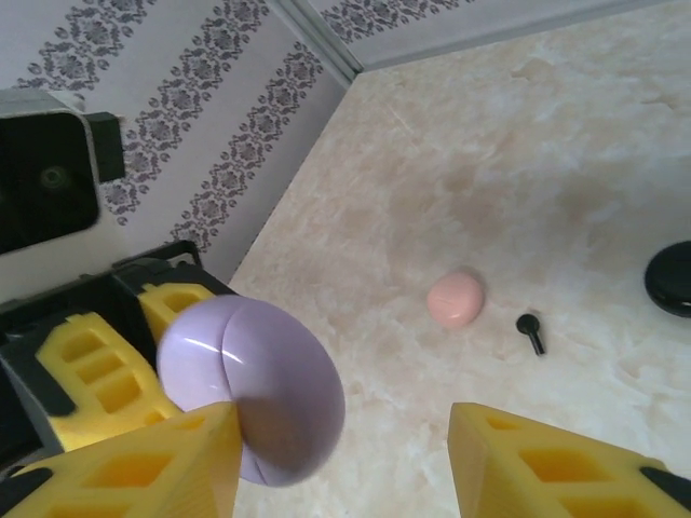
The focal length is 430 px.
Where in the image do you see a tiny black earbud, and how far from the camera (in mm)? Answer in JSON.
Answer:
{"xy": [529, 332], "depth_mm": 307}

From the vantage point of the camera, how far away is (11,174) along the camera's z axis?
120 mm

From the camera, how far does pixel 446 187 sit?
0.457 m

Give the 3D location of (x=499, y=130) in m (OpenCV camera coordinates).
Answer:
(0.161, -0.140, 0.443)

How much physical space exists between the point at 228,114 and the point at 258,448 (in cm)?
70.5

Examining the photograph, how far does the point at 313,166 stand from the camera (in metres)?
0.694

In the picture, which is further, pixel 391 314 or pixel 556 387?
pixel 391 314

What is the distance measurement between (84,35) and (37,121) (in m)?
0.599

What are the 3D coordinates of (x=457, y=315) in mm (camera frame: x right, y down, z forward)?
(91, 43, 348)

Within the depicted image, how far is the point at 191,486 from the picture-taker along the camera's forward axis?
6.4 centimetres

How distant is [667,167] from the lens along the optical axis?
1.004ft

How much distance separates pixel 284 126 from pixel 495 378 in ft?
1.985

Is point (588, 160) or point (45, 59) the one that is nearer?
point (588, 160)

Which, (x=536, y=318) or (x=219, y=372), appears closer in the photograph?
(x=219, y=372)

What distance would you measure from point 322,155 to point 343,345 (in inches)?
14.21

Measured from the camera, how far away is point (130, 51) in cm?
61.0

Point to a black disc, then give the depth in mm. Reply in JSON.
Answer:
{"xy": [672, 277], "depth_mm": 254}

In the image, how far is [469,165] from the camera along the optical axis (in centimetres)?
44.8

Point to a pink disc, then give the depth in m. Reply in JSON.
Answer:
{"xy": [455, 298], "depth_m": 0.355}

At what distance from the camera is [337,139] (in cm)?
68.4
